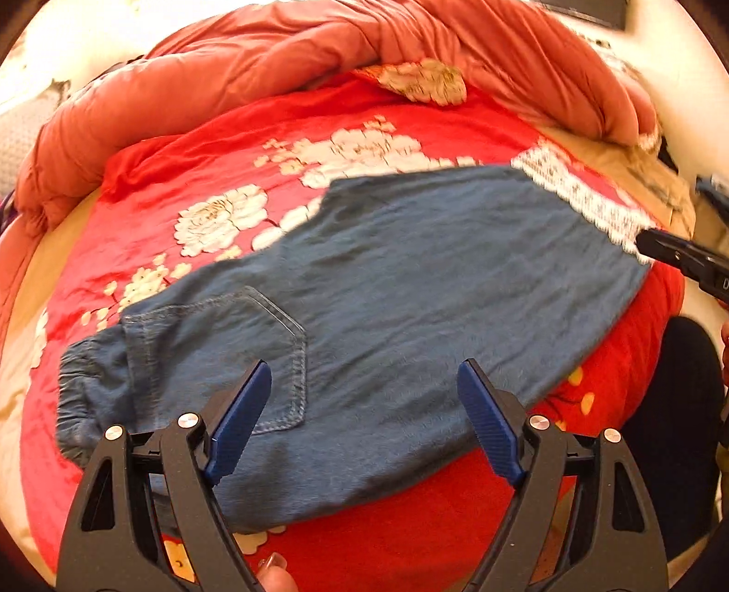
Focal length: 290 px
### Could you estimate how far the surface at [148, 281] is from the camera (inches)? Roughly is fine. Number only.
8

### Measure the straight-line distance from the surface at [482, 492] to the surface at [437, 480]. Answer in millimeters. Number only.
26

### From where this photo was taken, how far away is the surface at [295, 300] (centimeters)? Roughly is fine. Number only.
18

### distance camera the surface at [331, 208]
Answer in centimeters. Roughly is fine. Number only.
23

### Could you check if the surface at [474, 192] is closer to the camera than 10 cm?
no

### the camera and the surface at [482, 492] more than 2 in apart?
yes

